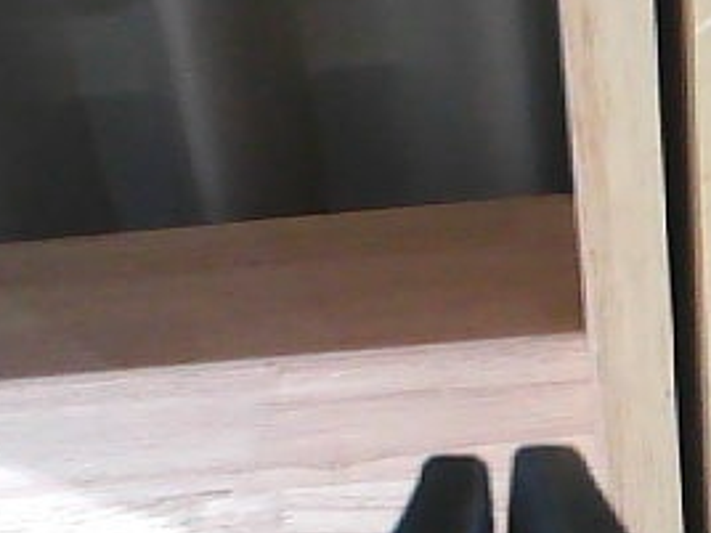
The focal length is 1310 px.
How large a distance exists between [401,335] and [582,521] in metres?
0.398

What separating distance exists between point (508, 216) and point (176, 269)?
148 mm

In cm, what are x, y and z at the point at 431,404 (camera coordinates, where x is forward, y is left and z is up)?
(45.1, -2.6, -4.7)

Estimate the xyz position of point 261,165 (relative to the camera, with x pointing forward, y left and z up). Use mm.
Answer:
(688, 48, 52)

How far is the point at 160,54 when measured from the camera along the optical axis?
26.34 inches

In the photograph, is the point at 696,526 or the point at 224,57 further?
the point at 224,57

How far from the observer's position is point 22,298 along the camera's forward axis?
58.3 centimetres

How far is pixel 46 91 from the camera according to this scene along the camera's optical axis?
0.680m

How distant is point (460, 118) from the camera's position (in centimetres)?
66.7

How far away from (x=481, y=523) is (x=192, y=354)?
1.364ft

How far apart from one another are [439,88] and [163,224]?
0.163 meters

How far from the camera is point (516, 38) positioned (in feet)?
2.121

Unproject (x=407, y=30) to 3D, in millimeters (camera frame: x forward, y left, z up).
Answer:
(652, -26, 118)

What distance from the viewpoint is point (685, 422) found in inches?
12.01

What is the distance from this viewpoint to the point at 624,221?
265mm

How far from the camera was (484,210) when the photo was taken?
1.963 ft

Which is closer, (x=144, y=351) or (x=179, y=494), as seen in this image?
(x=179, y=494)

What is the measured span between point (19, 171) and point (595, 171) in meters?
0.490

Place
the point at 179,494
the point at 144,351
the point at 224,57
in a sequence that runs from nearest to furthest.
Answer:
the point at 179,494, the point at 144,351, the point at 224,57

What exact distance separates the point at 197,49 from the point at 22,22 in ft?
0.279

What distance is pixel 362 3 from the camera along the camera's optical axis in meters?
0.649

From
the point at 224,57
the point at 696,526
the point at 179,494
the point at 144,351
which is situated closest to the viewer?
the point at 696,526
